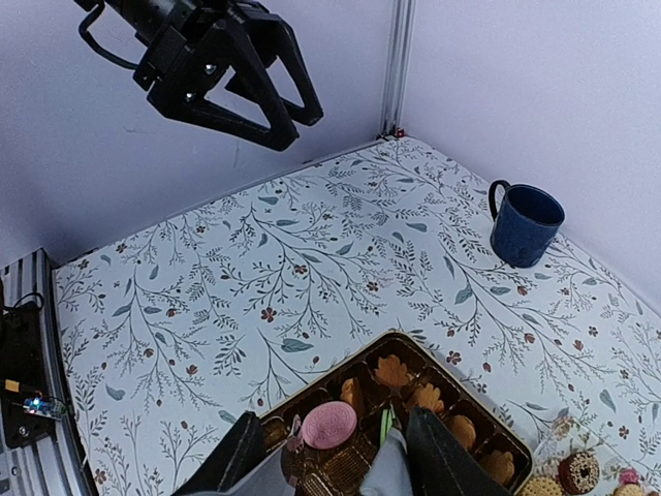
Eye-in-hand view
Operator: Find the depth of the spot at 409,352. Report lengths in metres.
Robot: 0.300 metres
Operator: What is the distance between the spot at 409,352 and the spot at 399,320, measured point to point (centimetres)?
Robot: 8.2 centimetres
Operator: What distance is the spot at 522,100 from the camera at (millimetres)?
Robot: 487 millimetres
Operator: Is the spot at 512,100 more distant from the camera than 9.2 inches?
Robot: yes
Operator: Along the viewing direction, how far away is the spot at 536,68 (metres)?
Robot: 0.439 metres
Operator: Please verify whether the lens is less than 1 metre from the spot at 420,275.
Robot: yes
